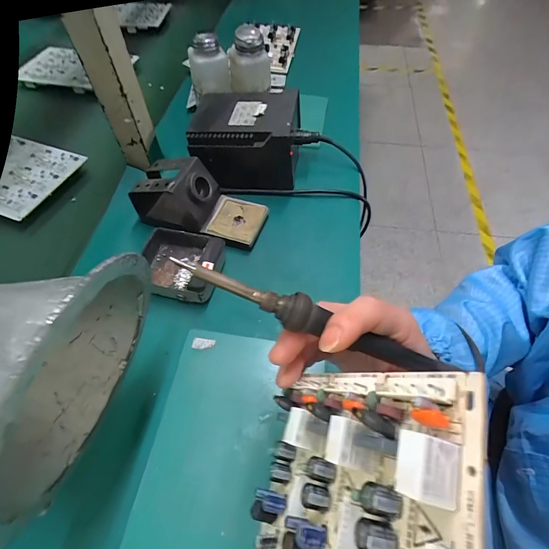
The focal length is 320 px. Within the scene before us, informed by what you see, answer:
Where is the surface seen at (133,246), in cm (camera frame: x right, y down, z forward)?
(-19.3, -3.9, 43.7)

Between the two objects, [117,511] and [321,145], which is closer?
[117,511]

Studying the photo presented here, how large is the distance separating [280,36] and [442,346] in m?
0.77

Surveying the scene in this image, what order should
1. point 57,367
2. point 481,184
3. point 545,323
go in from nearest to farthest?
point 57,367
point 545,323
point 481,184

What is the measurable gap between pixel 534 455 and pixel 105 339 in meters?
0.37

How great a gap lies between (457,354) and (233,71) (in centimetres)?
47.9

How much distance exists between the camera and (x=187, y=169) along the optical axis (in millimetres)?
388

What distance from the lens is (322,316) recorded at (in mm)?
191

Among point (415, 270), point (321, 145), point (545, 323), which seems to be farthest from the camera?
point (415, 270)

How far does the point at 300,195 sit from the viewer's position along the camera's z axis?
1.500 feet

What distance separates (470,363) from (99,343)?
0.980 ft

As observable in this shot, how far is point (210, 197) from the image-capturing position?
0.40 meters

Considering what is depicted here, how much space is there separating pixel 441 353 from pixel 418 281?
3.666 feet

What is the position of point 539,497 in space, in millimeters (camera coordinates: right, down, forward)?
(212, 178, 255)

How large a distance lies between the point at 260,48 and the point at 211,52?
70mm

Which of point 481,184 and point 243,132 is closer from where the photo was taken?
point 243,132

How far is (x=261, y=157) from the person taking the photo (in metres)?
0.42

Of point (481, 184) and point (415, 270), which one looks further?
point (481, 184)

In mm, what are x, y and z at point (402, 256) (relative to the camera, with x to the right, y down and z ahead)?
(531, -75, 1321)

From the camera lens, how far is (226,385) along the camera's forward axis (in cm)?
31.7

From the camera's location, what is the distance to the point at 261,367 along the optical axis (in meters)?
0.32

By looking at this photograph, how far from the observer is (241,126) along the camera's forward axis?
40.6 cm

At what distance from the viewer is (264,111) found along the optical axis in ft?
1.38
